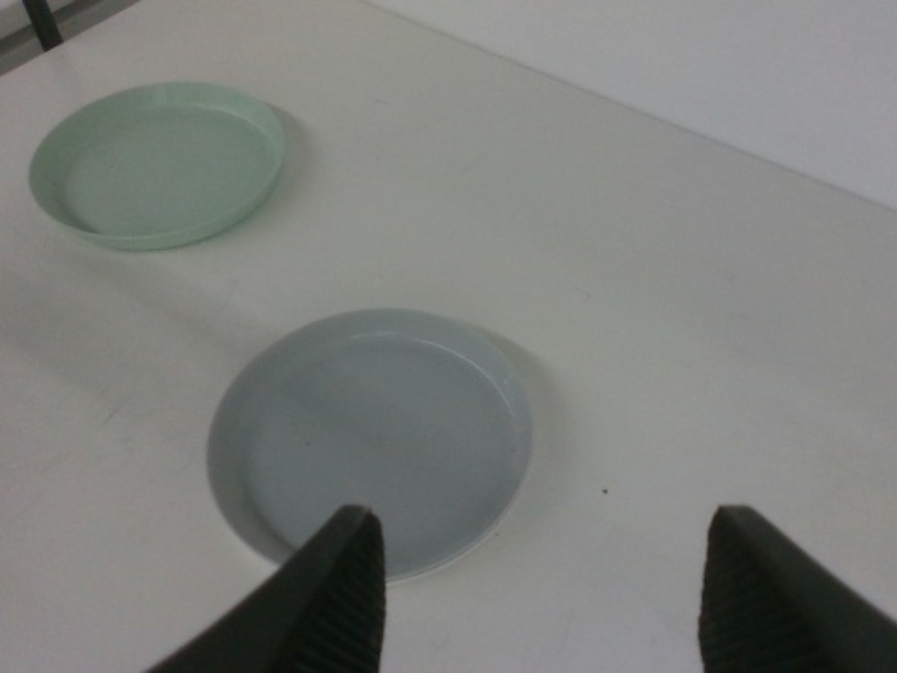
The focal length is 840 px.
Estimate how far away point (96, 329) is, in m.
0.568
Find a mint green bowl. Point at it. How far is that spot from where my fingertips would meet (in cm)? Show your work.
Where the fingertips would meet: pixel (552, 561), depth ~ 11.9 cm
Mint green bowl: pixel (157, 165), depth ~ 67.0 cm
Ahead = object depth - fingertip depth = 67.0 - 11.9 = 55.1 cm
Right of the fingertips ~ -28.1 cm
Down from the fingertips ~ -16.6 cm
Total distance = sqrt(ahead**2 + right**2 + down**2) = sqrt(55.1**2 + (-28.1)**2 + (-16.6)**2) = 64.0 cm
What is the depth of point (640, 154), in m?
0.669
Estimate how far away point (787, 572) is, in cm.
9.4
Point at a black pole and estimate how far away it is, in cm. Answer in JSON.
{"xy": [45, 28], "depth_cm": 75.9}
